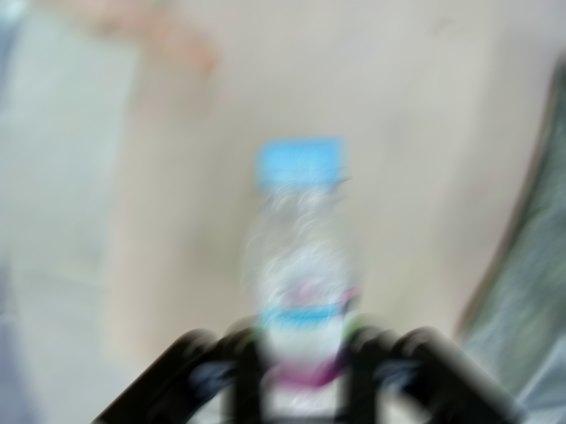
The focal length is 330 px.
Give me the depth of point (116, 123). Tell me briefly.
I'd say 7.4 inches.

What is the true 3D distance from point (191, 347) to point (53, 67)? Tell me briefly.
Looks like 8.5 inches.

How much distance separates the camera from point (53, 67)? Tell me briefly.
Estimated at 7.0 inches.

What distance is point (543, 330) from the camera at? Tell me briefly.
Roughly 5.7 inches.

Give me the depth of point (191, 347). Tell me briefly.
Roughly 4.2 inches from the viewpoint.

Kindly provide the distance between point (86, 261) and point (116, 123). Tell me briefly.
Close to 4.3 inches.

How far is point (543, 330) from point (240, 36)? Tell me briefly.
Around 10.0 inches.

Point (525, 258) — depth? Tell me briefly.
Close to 7.1 inches.

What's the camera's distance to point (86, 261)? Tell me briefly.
Maybe 8.6 inches.

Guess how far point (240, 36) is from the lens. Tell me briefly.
About 6.6 inches.

